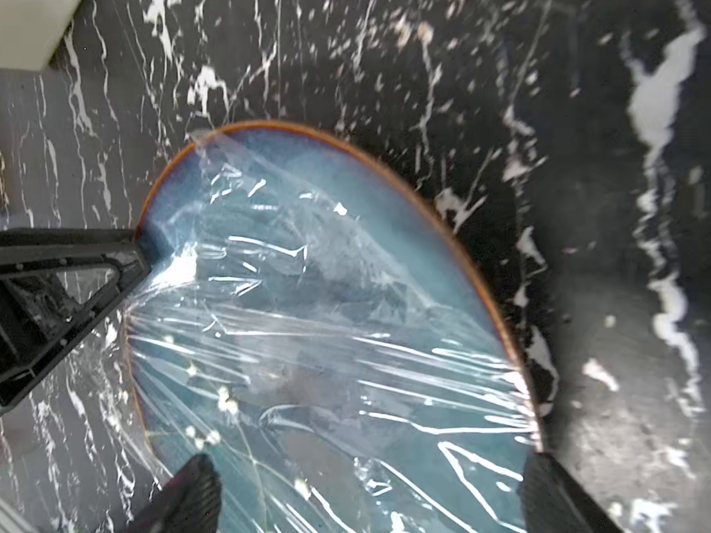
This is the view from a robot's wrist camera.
> Left or right: where is the plastic wrap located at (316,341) relative to the jaws?
Hmm, left.
> How far in front of the tool tip does the plastic wrap sit along the gripper's pointing direction, ignoring sideways offset? Round it.
0.07 m more.
